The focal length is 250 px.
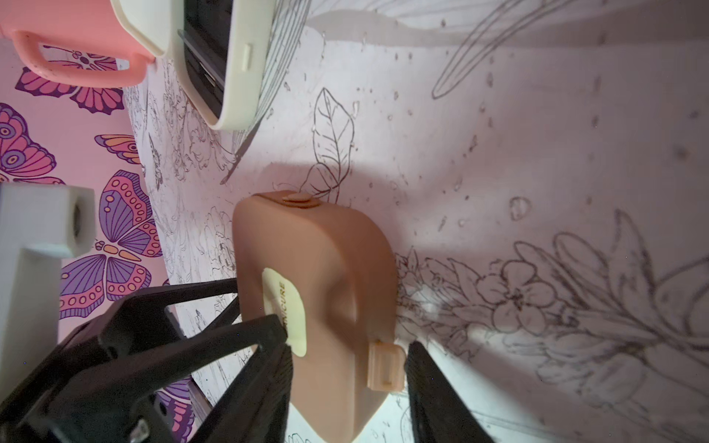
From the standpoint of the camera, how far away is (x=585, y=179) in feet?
0.204

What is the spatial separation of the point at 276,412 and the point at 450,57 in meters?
0.119

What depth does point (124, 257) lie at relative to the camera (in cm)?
52.1

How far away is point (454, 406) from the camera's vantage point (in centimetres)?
6.5

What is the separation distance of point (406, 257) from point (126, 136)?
0.703m

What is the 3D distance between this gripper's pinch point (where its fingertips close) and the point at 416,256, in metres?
0.045

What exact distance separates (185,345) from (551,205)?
0.469ft

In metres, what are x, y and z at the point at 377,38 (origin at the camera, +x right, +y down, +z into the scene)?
(0.011, -0.063, 0.094)

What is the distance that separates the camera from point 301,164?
13.9cm

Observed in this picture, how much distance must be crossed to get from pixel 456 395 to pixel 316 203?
0.086 meters

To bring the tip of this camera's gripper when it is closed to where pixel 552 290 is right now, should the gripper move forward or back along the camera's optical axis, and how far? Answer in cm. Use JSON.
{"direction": "back", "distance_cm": 2.5}

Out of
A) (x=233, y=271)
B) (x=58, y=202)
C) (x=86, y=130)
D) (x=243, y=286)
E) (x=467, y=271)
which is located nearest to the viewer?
(x=467, y=271)

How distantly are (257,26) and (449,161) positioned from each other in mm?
121

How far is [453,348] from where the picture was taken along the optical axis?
0.312ft

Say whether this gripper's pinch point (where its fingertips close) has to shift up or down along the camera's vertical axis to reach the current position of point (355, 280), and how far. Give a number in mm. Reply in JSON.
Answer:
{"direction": "up", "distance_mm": 29}

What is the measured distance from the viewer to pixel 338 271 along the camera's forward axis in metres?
0.093

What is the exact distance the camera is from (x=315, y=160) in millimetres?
131

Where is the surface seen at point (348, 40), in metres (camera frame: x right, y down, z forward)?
(0.000, -0.068, 0.103)

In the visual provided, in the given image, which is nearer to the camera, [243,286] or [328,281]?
[328,281]

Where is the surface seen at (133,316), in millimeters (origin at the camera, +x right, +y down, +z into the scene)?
(-141, 61, 163)

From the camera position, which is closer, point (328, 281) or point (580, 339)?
point (580, 339)

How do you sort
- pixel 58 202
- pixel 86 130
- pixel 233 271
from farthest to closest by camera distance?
pixel 86 130
pixel 233 271
pixel 58 202

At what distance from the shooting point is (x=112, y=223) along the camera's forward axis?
1.686ft

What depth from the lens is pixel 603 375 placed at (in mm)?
66

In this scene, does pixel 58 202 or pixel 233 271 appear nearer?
pixel 58 202

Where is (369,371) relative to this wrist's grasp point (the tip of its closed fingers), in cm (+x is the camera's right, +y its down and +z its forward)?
(0.8, 0.7, 0.4)

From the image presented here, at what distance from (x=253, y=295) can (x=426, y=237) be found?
11.1 centimetres
